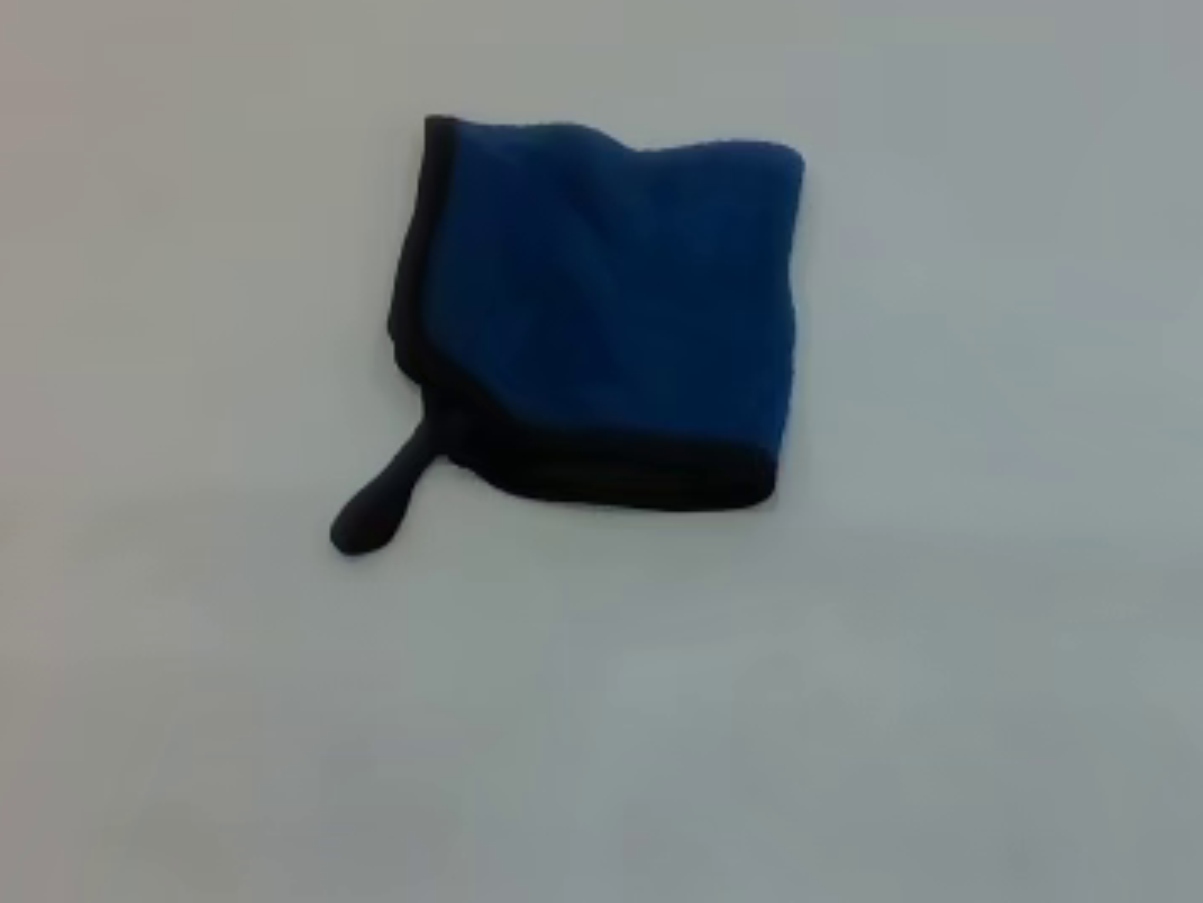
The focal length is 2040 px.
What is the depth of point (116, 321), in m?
0.562
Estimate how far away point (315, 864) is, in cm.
49.1
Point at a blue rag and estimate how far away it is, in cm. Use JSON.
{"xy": [598, 325], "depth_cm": 55.4}
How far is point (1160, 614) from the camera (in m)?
0.530
